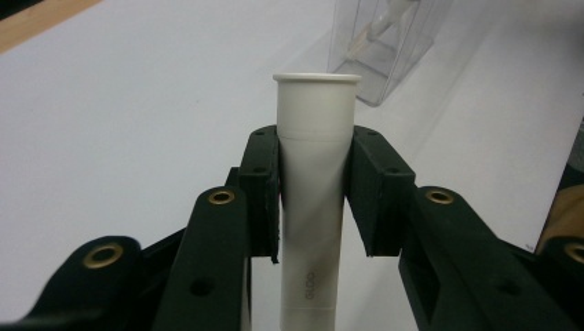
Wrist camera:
Straight-line distance, the point at (288,284) to the tube at (313,200)? [cm] Round it. Don't use digits. Answer: four centimetres
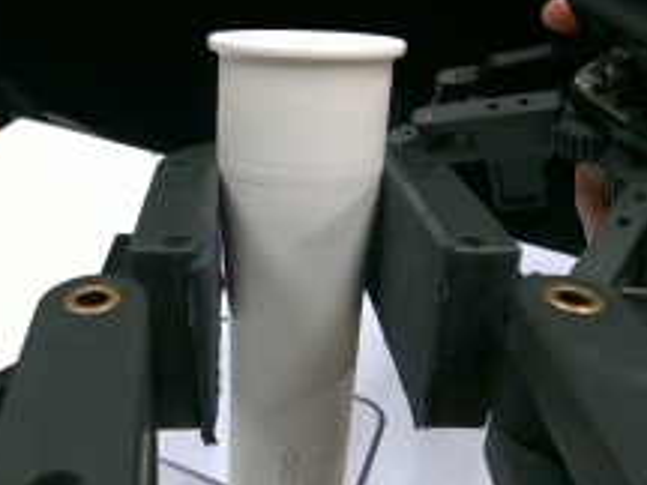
Straight-line distance, the point at (13,64) to the point at (28,1)? [cm] Round it. Don't use digits. Answer: seventeen centimetres
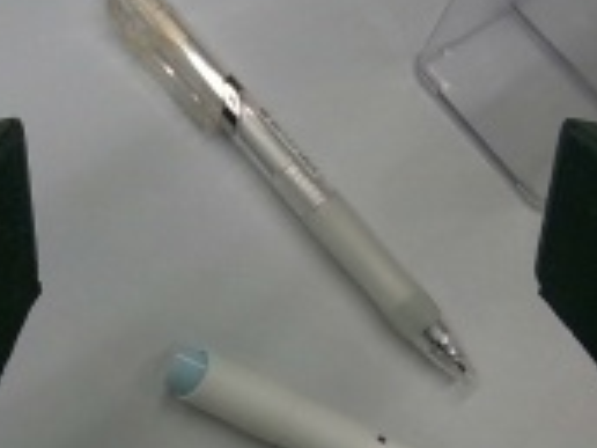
Straight-line distance, the point at (144,182) to the point at (36,130)? [cm] Round it. Don't use digits. Answer: three centimetres
